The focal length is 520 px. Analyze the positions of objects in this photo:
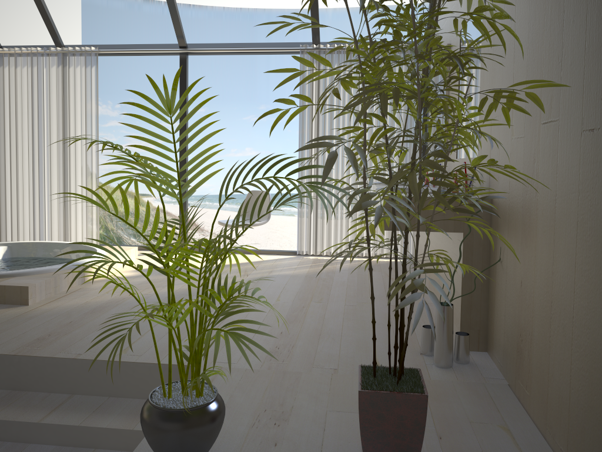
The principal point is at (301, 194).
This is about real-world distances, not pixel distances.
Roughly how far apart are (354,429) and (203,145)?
1412 cm

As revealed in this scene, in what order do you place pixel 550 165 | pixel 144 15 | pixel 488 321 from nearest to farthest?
pixel 550 165 < pixel 488 321 < pixel 144 15

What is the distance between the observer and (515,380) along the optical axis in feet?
6.99

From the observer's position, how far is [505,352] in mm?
2292

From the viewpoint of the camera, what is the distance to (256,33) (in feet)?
50.6

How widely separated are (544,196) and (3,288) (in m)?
3.21

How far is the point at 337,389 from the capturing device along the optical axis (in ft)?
7.06

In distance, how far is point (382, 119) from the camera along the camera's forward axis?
4.74ft

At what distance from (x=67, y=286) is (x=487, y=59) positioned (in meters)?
3.18

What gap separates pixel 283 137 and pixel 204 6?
4.42 metres

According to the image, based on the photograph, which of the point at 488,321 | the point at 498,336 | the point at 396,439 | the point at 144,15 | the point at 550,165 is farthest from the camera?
the point at 144,15

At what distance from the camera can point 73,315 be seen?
10.3ft

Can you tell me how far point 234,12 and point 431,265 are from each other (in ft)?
49.8

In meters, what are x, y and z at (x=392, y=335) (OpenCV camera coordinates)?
(0.50, 0.77, 2.86)

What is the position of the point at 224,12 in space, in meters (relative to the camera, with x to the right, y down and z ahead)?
(-2.25, -5.35, 15.30)

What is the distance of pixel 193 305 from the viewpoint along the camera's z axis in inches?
57.9

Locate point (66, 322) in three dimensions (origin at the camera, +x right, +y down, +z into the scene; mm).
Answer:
(-1348, 734, 2988)

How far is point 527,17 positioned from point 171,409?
6.35ft

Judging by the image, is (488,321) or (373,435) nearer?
(373,435)

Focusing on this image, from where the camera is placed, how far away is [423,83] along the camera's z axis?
5.01 feet

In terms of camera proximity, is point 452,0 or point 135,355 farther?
point 135,355

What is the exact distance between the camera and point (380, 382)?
62.3 inches

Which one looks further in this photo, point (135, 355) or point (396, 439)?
point (135, 355)
